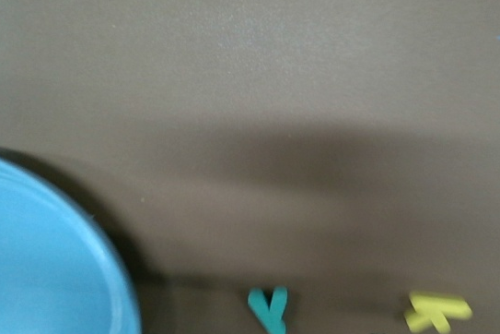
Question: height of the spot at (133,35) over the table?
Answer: 0.0cm

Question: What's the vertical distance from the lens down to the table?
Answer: 19.2cm

